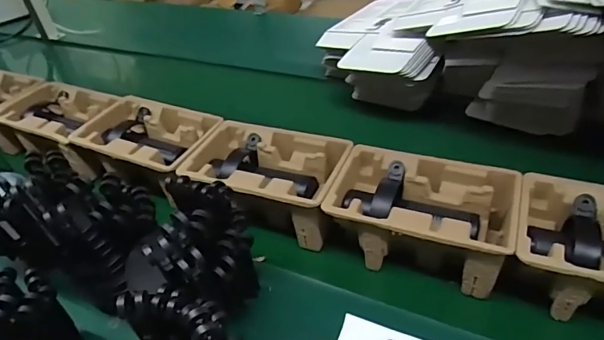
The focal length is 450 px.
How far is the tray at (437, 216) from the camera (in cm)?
59.2
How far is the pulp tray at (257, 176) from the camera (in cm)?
67.4
